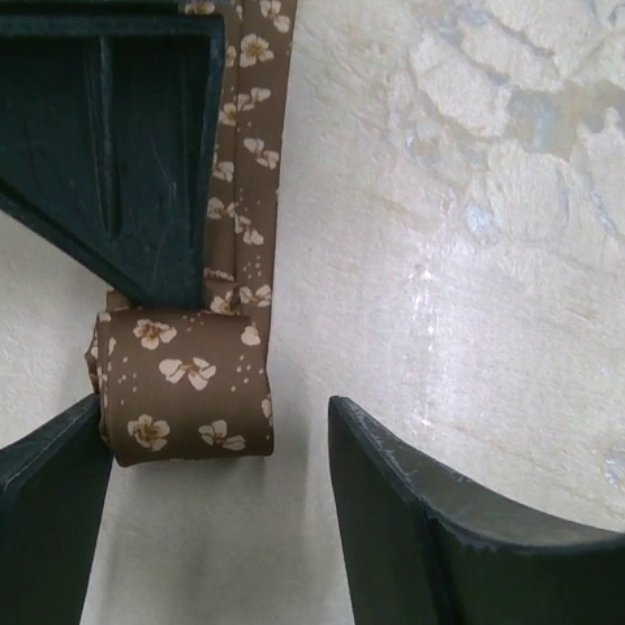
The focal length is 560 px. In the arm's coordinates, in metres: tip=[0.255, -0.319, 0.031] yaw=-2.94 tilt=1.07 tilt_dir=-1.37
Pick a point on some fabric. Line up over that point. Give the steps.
Fabric: at (177, 361)
Where the gripper would land: (220, 407)
Gap right in the picture: about -0.009 m
Gap up in the picture: about 0.009 m
Picture right, in the arm's axes = (cos(yaw), sin(yaw)) = (cos(-2.94), sin(-2.94)) = (-0.980, -0.200)
Picture up, in the arm's axes = (-sin(yaw), cos(yaw)) = (0.200, -0.980)
Move = gap right * picture right + gap up * picture up = -0.009 * (-0.980, -0.200) + 0.009 * (0.200, -0.980) = (0.011, -0.007) m
New position = tip + move = (0.255, -0.319) + (0.011, -0.007) = (0.266, -0.326) m
Length of the move = sqrt(0.011^2 + (-0.007)^2) = 0.013 m
Lined up before the move (within 0.02 m)? 0.013 < 0.02, so yes
